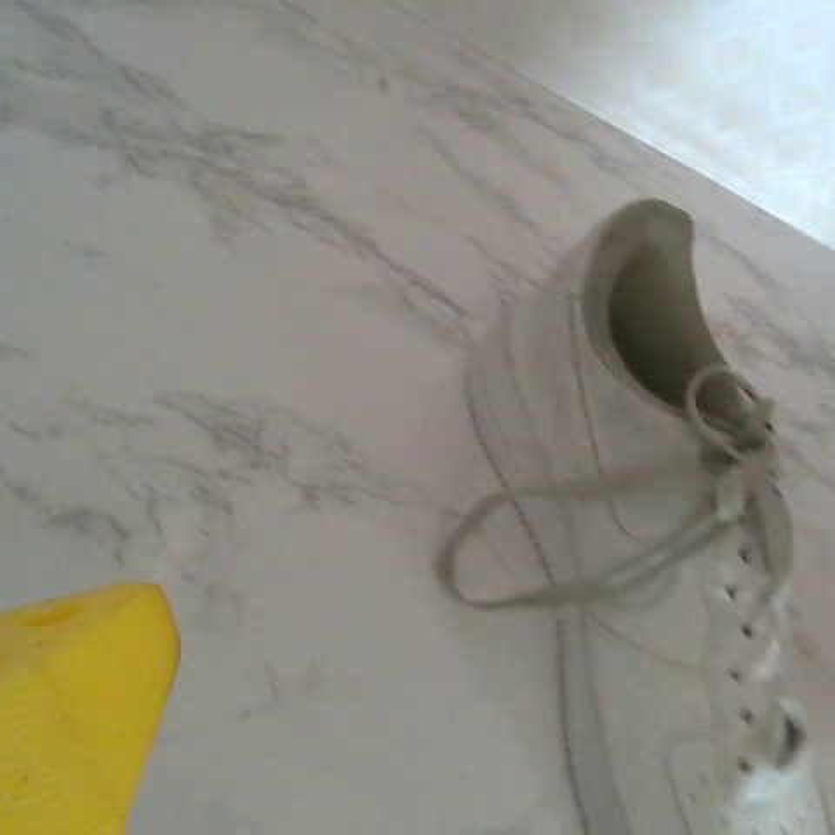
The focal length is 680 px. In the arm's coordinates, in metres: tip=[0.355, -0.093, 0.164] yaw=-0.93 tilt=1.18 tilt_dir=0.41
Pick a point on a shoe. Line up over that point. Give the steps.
Shoe: pixel (628, 444)
Spot straight below the gripper: (269, 758)
Offset right in the image ≈ 0.084 m
Offset up in the image ≈ 0.097 m
Image right, in the arm's axes = (cos(yaw), sin(yaw)) = (cos(-0.93), sin(-0.93)) = (0.598, -0.802)
Image up, in the arm's axes = (-sin(yaw), cos(yaw)) = (0.802, 0.598)
Move = offset right × image right + offset up × image up = 0.084 × (0.598, -0.802) + 0.097 × (0.802, 0.598) = (0.128, -0.009) m
Target = tip + move = (0.355, -0.093) + (0.128, -0.009) = (0.483, -0.102) m
Distance to move = √(0.128² + (-0.009)²) = 0.128 m
Lined up already (within 0.02 m)? 0.128 ≥ 0.02, so no
